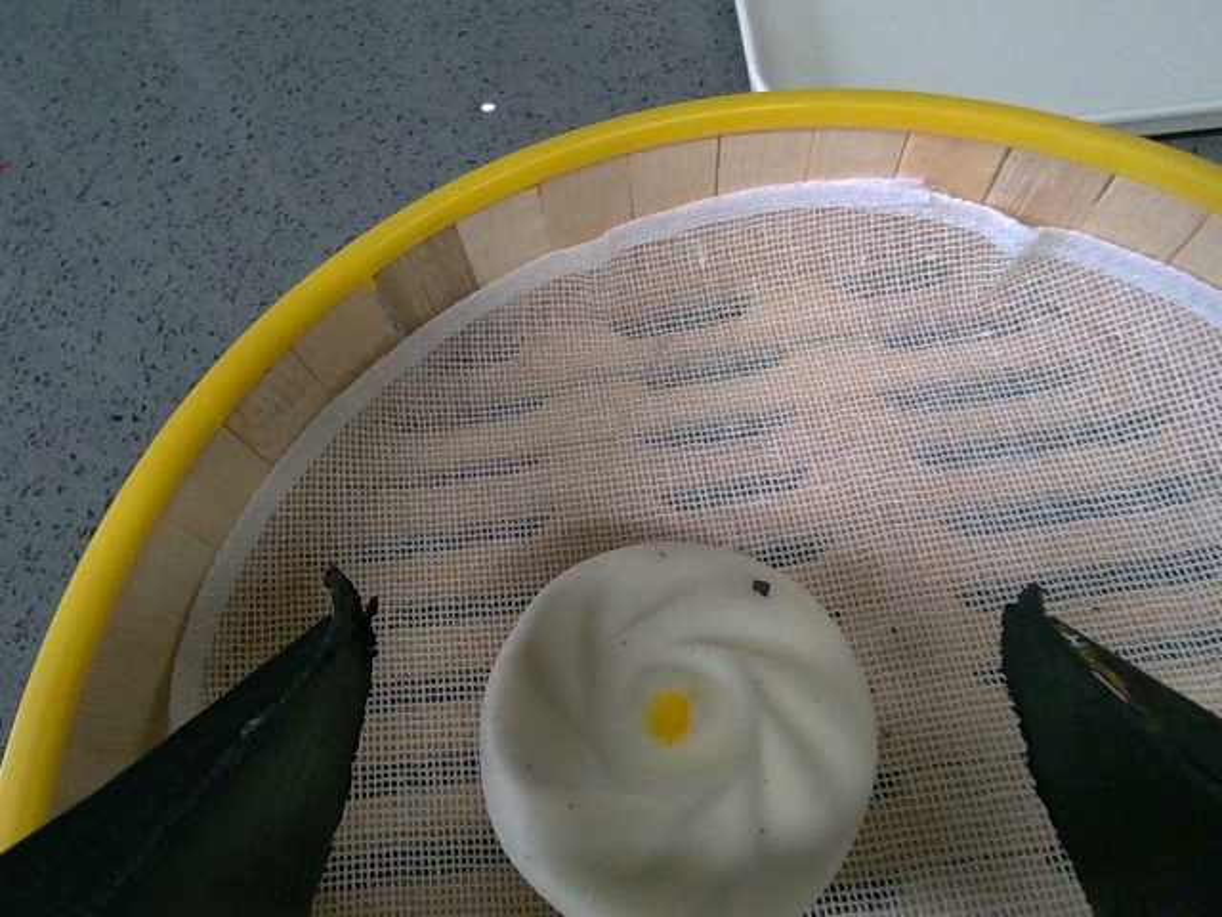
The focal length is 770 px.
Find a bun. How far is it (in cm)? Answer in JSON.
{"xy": [678, 734], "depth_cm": 9.5}
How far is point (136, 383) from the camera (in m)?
0.201
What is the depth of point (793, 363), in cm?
15.2
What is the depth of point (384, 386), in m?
0.145
